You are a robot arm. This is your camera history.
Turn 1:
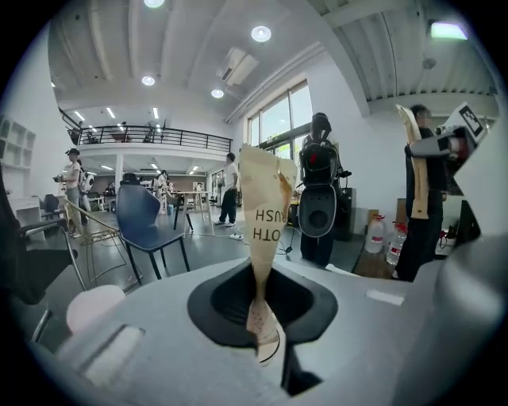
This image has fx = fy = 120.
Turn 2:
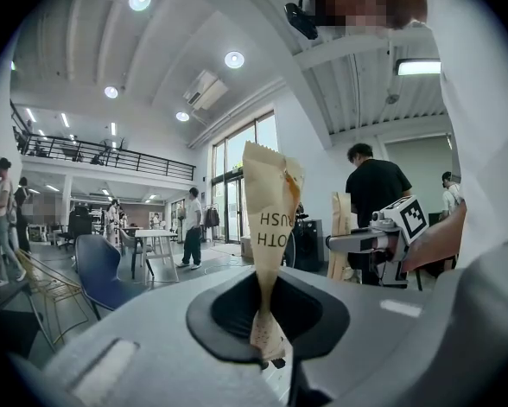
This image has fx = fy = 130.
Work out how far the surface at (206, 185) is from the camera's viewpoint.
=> 17.9 feet
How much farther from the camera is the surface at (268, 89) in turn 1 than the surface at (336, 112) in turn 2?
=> 6.5 feet
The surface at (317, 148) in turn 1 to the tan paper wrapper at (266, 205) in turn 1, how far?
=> 3.7 feet
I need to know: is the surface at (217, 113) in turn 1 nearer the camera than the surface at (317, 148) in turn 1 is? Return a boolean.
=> false
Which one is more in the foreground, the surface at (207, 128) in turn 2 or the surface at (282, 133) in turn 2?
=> the surface at (282, 133) in turn 2
